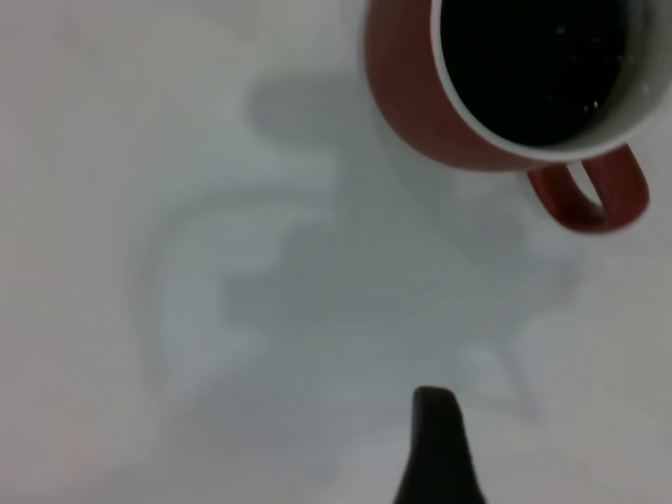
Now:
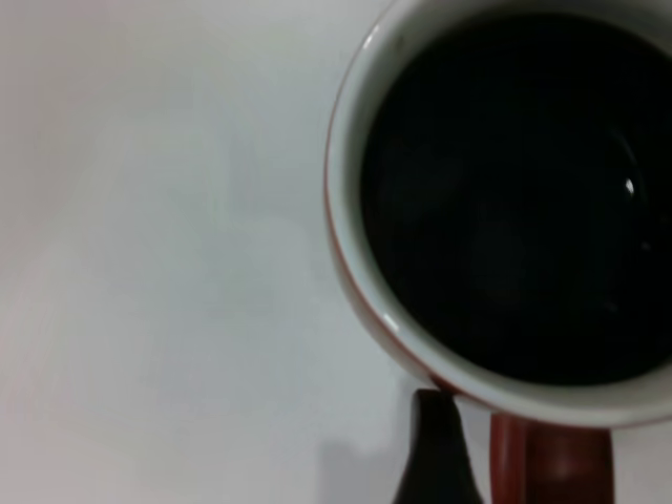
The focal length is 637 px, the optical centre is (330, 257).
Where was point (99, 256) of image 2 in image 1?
out of view
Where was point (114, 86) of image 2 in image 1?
out of view
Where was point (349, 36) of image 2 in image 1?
out of view
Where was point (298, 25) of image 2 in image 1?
out of view
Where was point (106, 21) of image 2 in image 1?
out of view
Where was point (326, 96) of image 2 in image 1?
out of view
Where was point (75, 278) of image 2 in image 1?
out of view
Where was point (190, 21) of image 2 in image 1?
out of view
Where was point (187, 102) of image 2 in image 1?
out of view
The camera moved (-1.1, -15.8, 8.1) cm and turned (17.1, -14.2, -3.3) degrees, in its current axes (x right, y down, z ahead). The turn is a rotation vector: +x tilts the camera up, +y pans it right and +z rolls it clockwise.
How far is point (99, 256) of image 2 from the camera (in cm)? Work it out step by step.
Match in image 1: out of view, so can't triangulate
Depth by eye ≈ 21.4 cm
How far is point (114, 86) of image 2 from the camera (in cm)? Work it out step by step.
Match in image 1: out of view, so can't triangulate
Depth by eye ≈ 21.8 cm
